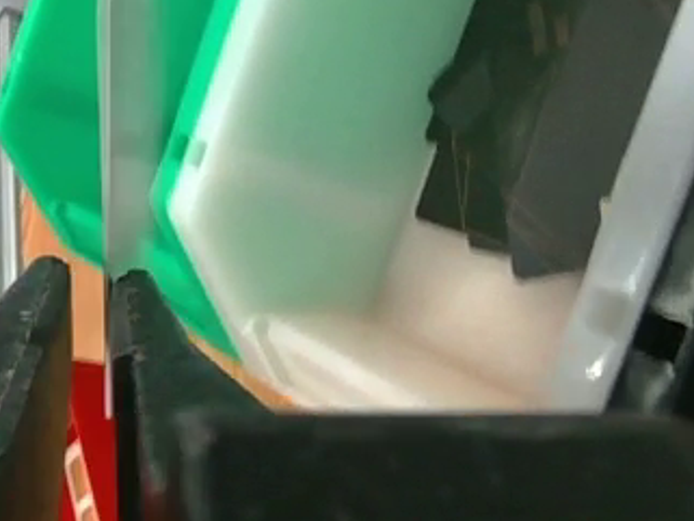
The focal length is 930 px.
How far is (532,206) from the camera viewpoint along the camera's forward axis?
0.241 m

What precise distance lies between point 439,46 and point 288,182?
6.5cm

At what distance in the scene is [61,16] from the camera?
315mm

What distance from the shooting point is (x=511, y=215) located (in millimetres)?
245

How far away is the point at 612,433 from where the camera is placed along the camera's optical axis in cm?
3.8

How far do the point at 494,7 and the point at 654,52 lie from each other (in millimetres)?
47

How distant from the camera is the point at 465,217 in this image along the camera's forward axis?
256mm

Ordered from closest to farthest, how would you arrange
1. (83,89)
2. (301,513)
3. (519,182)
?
(301,513), (519,182), (83,89)

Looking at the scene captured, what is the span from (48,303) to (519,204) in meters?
0.149

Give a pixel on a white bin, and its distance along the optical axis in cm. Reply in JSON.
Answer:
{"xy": [344, 42], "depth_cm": 25.0}

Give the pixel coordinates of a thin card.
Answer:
[124, 85]

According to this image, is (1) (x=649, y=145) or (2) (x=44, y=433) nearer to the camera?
(2) (x=44, y=433)

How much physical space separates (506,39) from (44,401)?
0.180m

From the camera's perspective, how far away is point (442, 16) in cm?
27.3

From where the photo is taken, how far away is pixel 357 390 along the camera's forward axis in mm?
231

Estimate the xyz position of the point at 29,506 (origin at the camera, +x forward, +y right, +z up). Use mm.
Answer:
(98, -34, -27)

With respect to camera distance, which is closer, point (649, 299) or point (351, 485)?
point (351, 485)

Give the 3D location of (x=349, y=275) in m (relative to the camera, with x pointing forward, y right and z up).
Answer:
(0.276, -0.001, -0.004)

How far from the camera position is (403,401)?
0.221 meters
